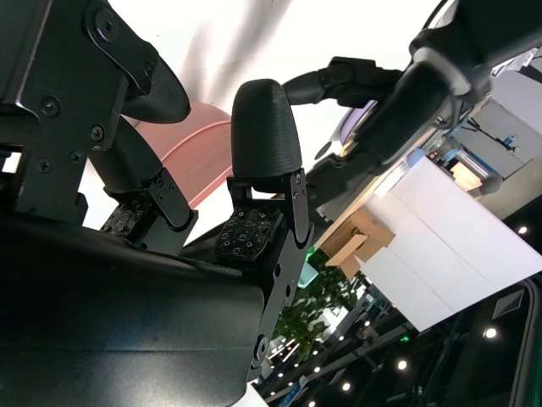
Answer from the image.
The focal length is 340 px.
Please give distance of pixel column 241, row 63 from pixel column 487, row 174. [m]
2.59m.
Please report the distance between the lens and pixel column 487, row 174. [m]
2.38m.
Checking: how far is pixel column 241, row 63 from my camera right now, in m?
0.32m.
